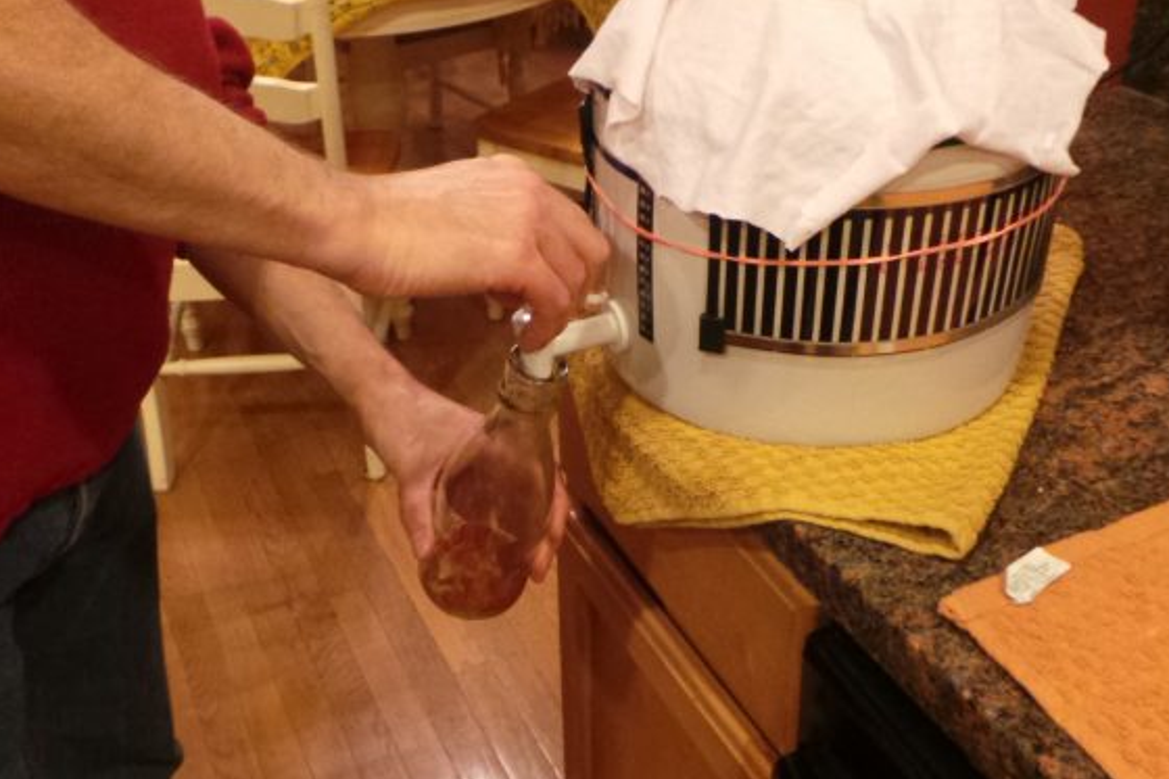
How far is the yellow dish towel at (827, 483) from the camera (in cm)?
65.5
